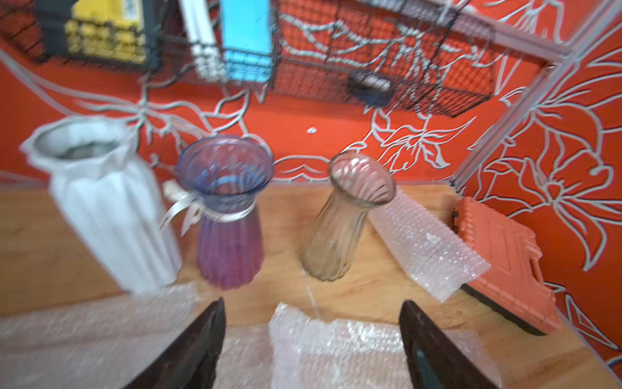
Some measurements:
<question>If I crop a thin strip at a time from the left side, which of the purple vase at (229, 236) or the white vase at (107, 216) stays in the picture longer?</question>
<answer>The purple vase</answer>
<question>Which object has less sideways clearance from the picture's left border, the purple vase at (229, 236) or the white vase at (107, 216)?</question>
<answer>The white vase</answer>
